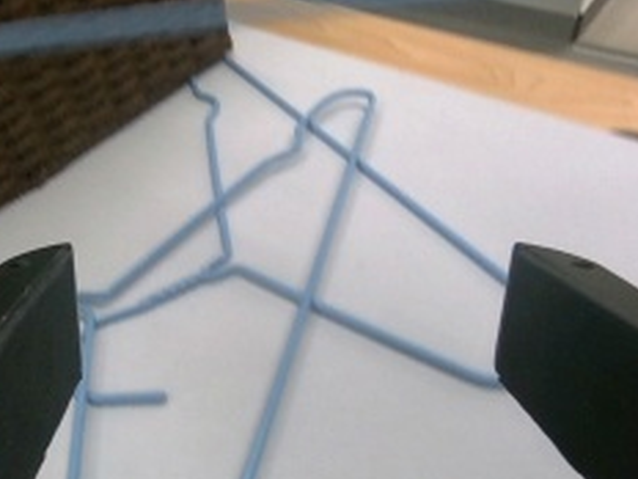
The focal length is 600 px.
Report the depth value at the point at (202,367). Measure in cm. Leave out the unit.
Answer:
26.5
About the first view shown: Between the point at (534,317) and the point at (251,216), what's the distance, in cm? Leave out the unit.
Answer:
24.6
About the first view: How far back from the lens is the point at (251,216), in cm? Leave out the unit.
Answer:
33.2
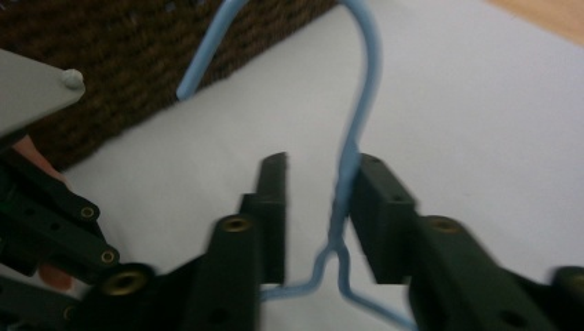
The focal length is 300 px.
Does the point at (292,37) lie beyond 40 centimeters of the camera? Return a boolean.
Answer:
False
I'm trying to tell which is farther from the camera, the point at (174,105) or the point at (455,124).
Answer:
point at (174,105)
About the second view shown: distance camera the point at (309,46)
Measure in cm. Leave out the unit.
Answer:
26.6
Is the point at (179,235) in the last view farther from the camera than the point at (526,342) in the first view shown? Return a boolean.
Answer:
True
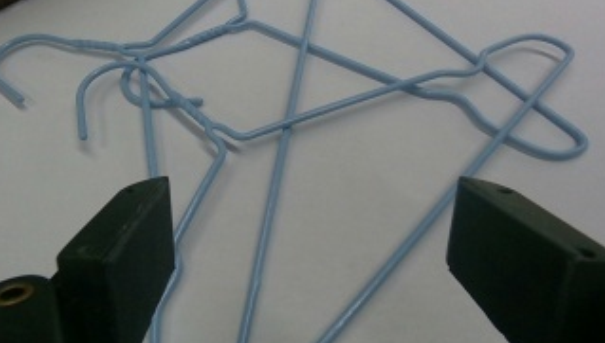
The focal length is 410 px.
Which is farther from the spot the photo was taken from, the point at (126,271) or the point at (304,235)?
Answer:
point at (304,235)
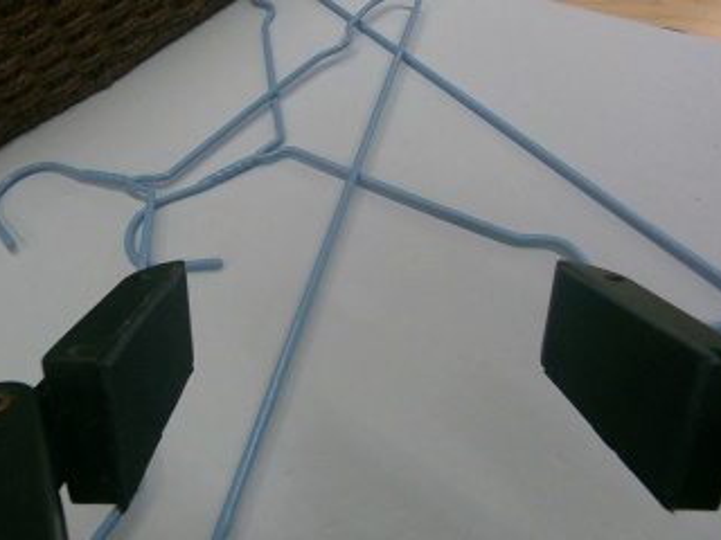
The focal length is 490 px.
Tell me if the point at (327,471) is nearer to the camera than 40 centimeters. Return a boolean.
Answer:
True
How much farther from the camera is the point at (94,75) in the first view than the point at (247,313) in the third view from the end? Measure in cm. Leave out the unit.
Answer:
31.2
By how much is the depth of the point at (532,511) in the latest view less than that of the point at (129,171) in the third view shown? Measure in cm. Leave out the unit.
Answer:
5.1
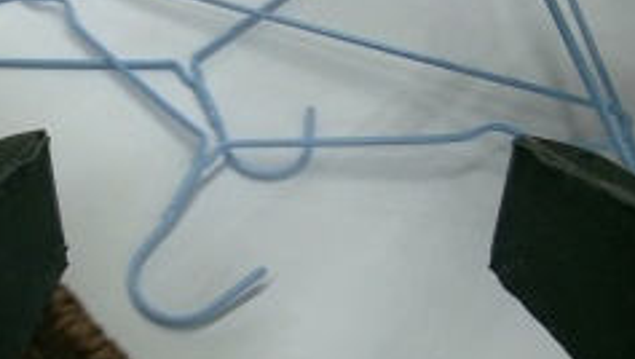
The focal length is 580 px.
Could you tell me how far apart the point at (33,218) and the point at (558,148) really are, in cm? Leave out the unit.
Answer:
8.5
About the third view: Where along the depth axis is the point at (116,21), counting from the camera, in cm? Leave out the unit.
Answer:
28.5
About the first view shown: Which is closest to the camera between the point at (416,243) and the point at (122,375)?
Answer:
point at (122,375)
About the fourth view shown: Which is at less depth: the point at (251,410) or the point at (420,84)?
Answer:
point at (251,410)
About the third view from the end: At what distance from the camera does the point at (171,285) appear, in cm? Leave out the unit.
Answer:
18.2
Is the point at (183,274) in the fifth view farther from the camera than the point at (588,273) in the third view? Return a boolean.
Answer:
True
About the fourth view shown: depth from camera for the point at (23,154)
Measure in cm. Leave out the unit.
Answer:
27.8
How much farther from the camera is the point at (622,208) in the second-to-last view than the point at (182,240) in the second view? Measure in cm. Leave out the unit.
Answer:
3.4
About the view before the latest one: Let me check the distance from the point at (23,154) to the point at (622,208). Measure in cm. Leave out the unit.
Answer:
32.7
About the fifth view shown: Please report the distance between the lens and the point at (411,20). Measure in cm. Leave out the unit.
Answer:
40.8
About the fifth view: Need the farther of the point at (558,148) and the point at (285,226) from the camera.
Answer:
point at (285,226)
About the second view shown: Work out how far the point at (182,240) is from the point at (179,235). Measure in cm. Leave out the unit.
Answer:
0.5
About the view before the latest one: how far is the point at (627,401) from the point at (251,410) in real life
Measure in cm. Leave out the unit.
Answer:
13.8
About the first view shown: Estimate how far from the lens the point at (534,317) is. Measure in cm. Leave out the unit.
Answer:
9.8
